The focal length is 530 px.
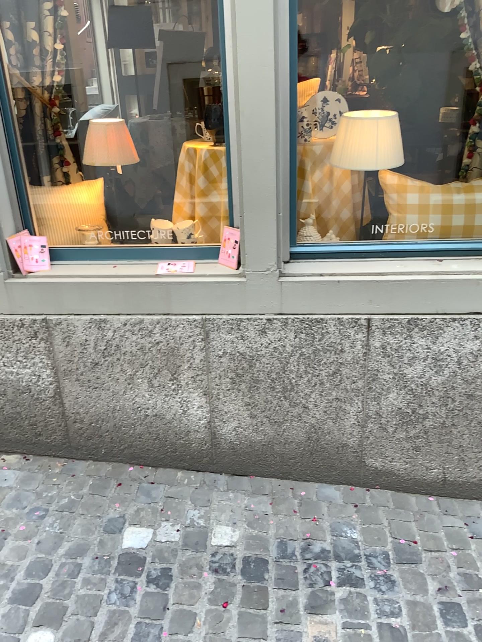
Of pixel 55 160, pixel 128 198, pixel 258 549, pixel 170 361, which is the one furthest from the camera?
pixel 128 198

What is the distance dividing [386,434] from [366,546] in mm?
439

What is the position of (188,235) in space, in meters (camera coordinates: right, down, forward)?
(-0.23, -0.34, 2.34)

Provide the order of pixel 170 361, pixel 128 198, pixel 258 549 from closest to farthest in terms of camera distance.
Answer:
pixel 258 549 < pixel 170 361 < pixel 128 198

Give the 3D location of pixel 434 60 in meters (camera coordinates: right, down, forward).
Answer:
(1.04, -1.36, 2.86)

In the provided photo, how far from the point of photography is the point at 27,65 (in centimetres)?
206

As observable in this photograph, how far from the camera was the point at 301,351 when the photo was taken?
2.06 m

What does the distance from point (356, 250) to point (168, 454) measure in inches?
45.6

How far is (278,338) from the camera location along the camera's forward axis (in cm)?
205

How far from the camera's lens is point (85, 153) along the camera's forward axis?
2148 mm

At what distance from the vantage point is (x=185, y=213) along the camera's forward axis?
2463mm

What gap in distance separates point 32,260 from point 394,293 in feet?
4.58

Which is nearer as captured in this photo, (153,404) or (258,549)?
(258,549)

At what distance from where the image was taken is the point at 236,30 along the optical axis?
1644 mm

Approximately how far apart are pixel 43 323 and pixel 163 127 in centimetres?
182

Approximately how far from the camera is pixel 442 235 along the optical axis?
2055mm

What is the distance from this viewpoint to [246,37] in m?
1.66

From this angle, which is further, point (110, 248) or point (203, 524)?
point (110, 248)

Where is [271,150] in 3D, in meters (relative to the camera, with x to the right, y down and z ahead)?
(0.11, -0.57, 1.87)

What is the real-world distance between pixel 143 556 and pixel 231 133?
150cm

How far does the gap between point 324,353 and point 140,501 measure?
3.04 feet

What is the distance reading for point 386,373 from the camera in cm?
206

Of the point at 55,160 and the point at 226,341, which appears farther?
the point at 55,160
